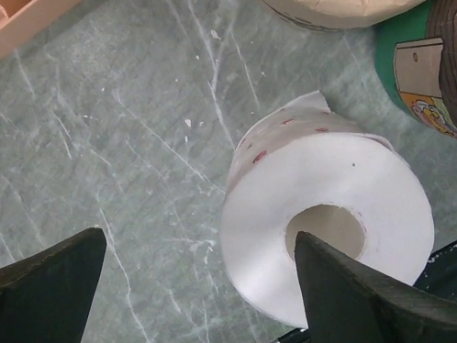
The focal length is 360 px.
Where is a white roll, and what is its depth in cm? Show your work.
Position in the image: (318, 177)
Edges: (221, 245), (409, 168)
Apparent size = √((409 - 221)² + (245 - 168)²) = 203 px
True size ≈ 9.7 cm
Depth = focal length · true size / apparent size = 360 · 9.7 / 203 = 17.2 cm
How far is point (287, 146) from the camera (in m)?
0.167
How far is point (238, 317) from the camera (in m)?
0.342
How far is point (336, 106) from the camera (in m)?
0.268
